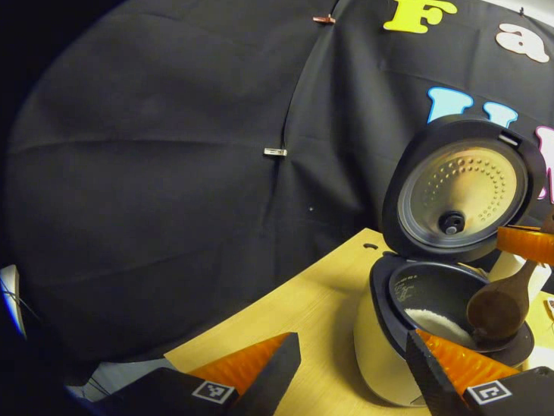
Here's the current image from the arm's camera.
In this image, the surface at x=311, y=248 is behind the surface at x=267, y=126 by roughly 0.172 metres.
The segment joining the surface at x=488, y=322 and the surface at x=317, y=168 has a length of 0.826 metres.
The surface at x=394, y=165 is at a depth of 0.772 metres.
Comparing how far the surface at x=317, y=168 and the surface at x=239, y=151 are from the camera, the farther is the surface at x=317, y=168.
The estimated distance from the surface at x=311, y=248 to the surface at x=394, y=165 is 0.520 metres.
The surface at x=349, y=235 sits 0.921 metres from the camera.
